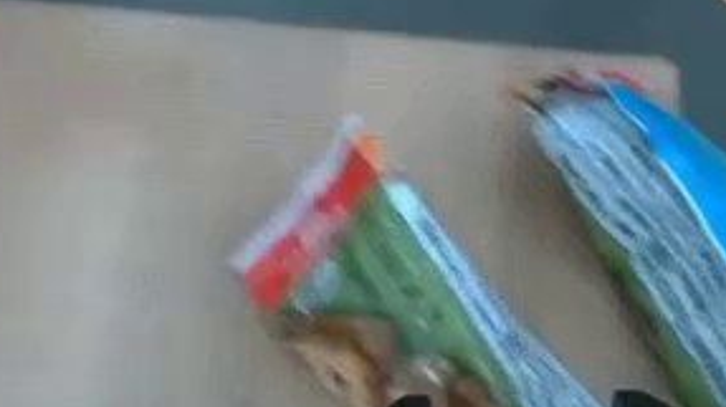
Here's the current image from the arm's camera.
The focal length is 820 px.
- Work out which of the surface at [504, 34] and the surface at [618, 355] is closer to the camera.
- The surface at [618, 355]
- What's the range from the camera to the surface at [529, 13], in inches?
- 7.6 inches
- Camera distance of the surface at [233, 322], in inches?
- 6.4 inches
